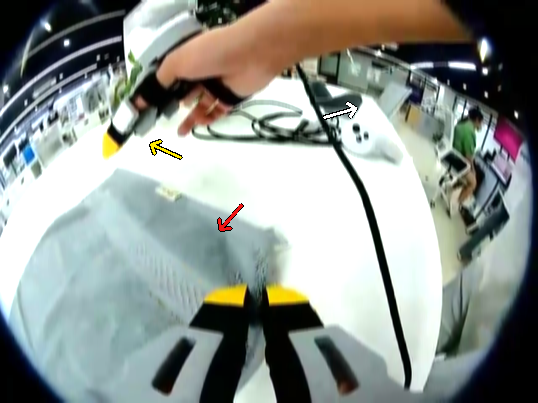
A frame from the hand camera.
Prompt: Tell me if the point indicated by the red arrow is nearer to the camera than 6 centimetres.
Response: No.

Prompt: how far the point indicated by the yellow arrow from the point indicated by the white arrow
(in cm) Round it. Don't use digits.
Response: Forty-nine centimetres.

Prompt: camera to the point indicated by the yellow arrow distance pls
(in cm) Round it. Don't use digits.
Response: Thirty centimetres.

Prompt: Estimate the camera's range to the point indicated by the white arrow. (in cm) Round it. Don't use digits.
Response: Thirty-seven centimetres.

